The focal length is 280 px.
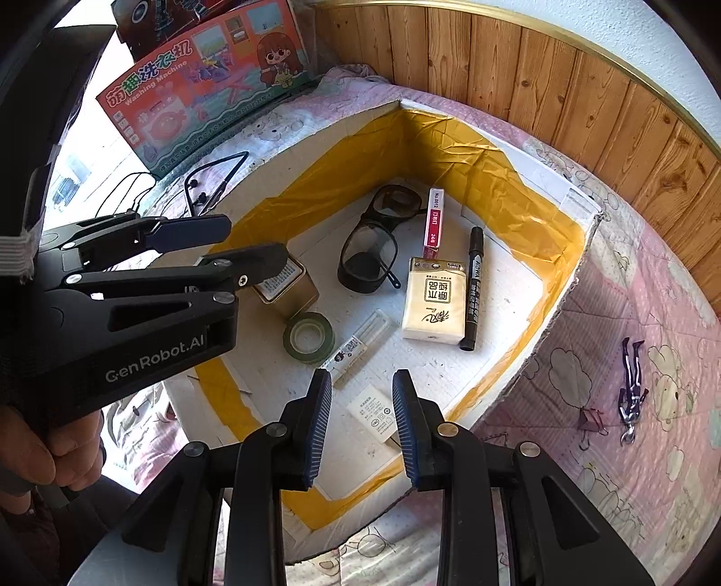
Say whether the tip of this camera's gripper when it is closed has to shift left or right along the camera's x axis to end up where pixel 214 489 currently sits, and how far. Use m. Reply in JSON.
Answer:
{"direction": "left", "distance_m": 0.044}

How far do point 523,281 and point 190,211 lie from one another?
466 mm

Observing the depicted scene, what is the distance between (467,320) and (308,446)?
0.632 ft

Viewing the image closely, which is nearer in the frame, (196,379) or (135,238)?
(135,238)

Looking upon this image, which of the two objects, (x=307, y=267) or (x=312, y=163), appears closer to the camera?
(x=312, y=163)

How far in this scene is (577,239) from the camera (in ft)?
0.568

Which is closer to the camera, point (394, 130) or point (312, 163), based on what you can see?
point (312, 163)

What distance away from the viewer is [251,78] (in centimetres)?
44.9

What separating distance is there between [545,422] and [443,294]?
0.511 feet

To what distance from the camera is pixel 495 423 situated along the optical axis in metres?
0.205

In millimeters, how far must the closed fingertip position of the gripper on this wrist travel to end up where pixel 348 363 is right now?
108

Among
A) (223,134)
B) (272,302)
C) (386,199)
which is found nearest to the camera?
(272,302)

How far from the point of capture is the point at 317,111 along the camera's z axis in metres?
0.448

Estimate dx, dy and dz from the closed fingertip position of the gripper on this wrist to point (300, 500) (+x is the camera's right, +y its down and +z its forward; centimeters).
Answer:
(-4.2, 9.7, 2.4)

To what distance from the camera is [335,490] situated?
19.8 centimetres

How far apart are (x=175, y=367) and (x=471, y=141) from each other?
0.266 metres

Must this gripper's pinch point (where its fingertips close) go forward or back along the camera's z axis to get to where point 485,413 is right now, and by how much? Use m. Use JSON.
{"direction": "back", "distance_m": 0.025}

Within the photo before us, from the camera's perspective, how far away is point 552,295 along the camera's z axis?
0.170 meters

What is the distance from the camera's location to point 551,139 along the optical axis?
331 mm

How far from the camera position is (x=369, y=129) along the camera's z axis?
0.780 ft

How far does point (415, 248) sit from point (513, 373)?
19.3cm

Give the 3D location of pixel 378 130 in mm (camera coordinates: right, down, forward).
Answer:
(19, -180, 244)

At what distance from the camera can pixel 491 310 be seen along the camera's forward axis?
24.6 centimetres

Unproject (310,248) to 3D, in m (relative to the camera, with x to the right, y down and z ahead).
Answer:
(-0.055, -0.063, 0.297)

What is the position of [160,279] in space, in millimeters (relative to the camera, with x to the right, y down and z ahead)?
(-67, -9, 75)

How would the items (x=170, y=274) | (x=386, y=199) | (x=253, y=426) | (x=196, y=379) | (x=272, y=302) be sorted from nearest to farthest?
(x=170, y=274), (x=196, y=379), (x=253, y=426), (x=272, y=302), (x=386, y=199)

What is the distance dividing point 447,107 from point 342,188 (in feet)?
1.015
